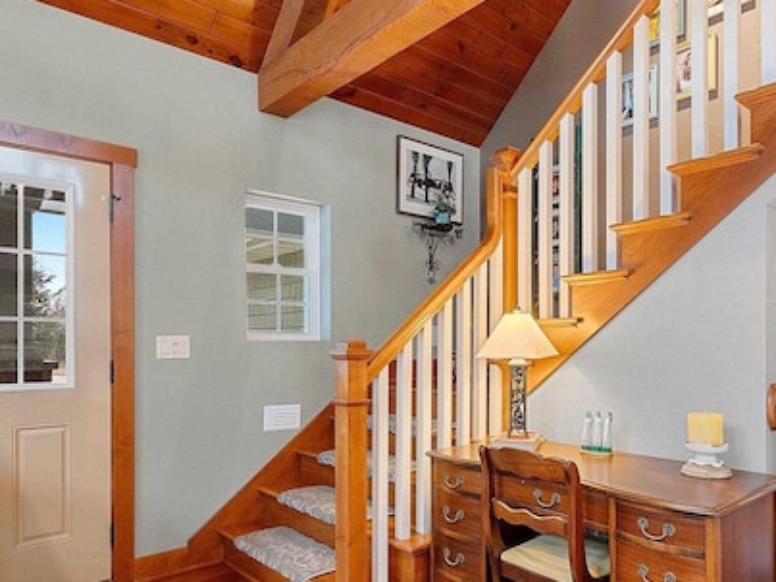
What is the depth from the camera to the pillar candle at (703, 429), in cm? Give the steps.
Opposite edges: (686, 430), (725, 430)
Real size parallel to the image plane ≈ 12.6 cm
Size in the image = 725 - 686 = 39 px
Focal length ≈ 580 px
Distance from the camera = focal length * real size / size in the image = 580 * 12.6 / 39 = 187.4 cm
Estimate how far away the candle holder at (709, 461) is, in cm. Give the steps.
Opposite edges: (680, 470), (732, 470)
Real size parallel to the image plane ≈ 17.0 cm
Size in the image = 732 - 680 = 52 px
Distance from the camera = focal length * real size / size in the image = 580 * 17.0 / 52 = 189.6 cm
